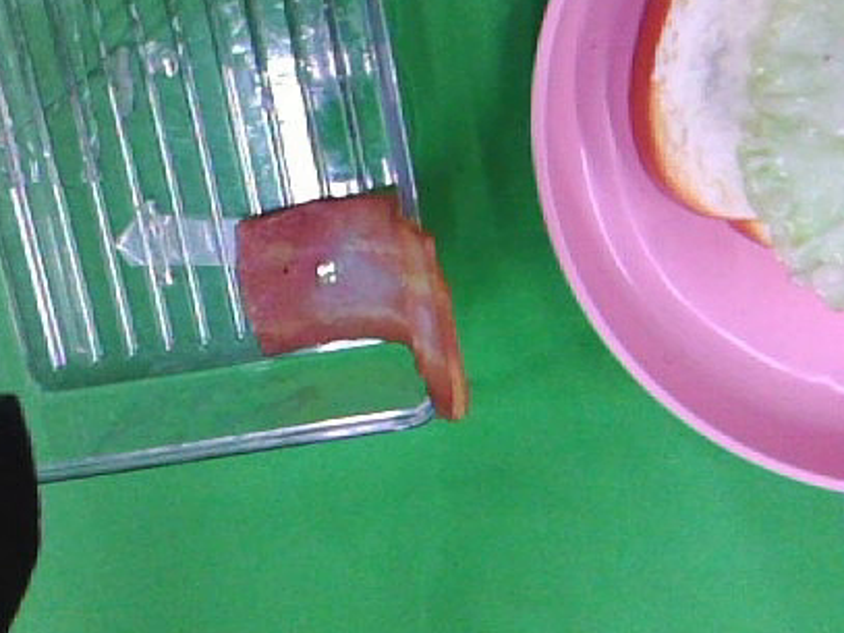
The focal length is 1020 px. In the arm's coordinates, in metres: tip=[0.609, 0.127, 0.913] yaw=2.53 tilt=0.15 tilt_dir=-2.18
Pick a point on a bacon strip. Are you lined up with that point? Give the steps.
Bacon strip: pixel (334, 268)
Where the gripper would land: (436, 244)
Gap right in the picture: about -0.028 m
Gap up in the picture: about -0.030 m
Picture right, in the arm's axes = (cos(yaw), sin(yaw)) = (cos(2.53), sin(2.53)) = (-0.819, 0.574)
Picture up, in the arm's axes = (-sin(yaw), cos(yaw)) = (-0.574, -0.819)
Move = gap right * picture right + gap up * picture up = -0.028 * (-0.819, 0.574) + (-0.030) * (-0.574, -0.819) = (0.040, 0.008) m
Target = tip + move = (0.609, 0.127) + (0.040, 0.008) = (0.649, 0.135) m
Length of the move = sqrt(0.040^2 + 0.008^2) = 0.041 m
Lined up (within 0.02 m)? 0.041 >= 0.02, so no
